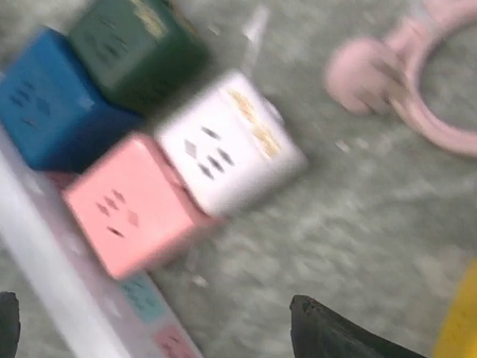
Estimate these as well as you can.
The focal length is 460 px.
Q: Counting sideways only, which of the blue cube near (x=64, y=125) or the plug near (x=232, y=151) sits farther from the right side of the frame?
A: The blue cube
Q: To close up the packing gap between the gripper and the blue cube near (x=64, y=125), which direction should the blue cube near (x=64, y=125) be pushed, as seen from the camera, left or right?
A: Right
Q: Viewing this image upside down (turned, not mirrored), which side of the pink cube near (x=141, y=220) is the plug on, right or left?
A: Left
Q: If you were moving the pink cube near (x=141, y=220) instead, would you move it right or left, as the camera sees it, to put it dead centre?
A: Right
